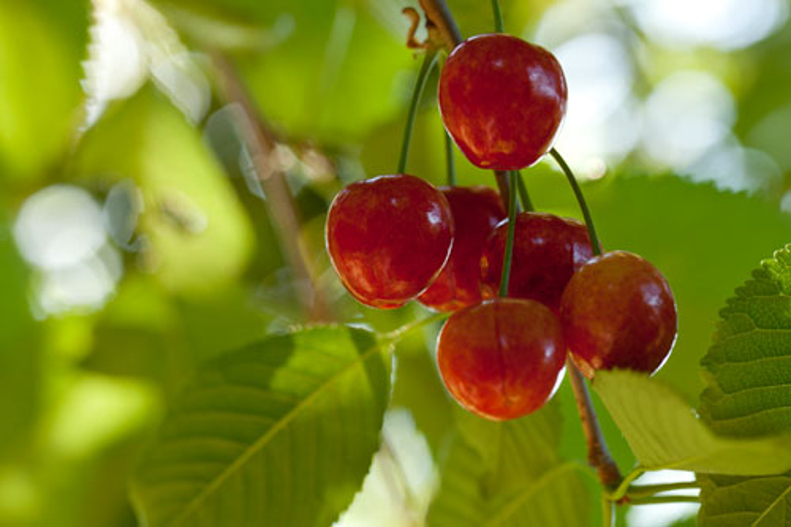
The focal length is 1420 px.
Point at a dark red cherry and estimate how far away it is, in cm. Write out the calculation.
Location: (388, 238)
Opposite edges: (361, 301), (415, 178)
Apparent span = √((415 - 361)² + (301 - 178)²) = 134 px
Actual span ≈ 2.2 cm
Distance = focal length × actual span / apparent span = 1420 × 2.2 / 134 = 23.3 cm
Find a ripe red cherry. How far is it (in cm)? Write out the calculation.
Location: (502, 100)
Opposite edges: (483, 35), (521, 166)
Apparent span = √((521 - 483)² + (166 - 35)²) = 136 px
Actual span ≈ 2.2 cm
Distance = focal length × actual span / apparent span = 1420 × 2.2 / 136 = 23.0 cm
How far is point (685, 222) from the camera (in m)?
0.334
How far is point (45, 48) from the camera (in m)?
0.315
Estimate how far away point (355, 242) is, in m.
0.235
